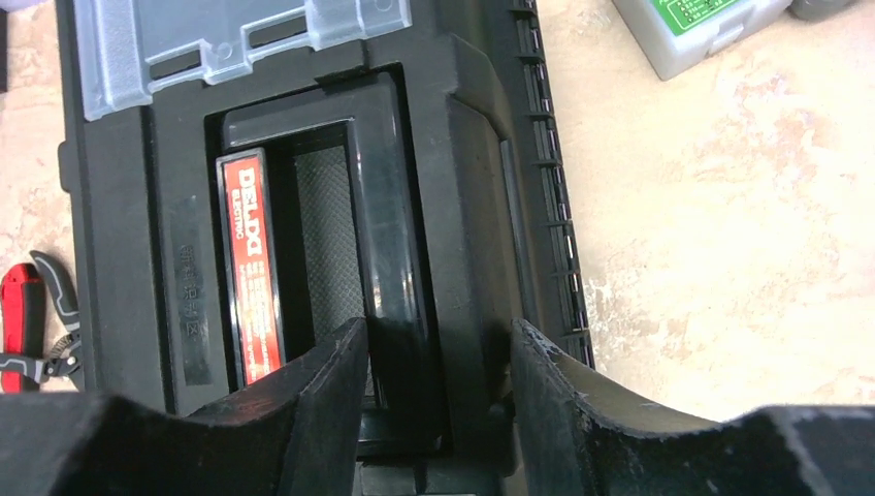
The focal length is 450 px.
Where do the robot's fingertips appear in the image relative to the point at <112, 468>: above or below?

above

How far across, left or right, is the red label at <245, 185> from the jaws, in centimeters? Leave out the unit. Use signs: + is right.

-6.5

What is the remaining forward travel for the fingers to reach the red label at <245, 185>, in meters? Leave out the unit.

0.042

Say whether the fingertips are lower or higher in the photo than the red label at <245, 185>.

lower

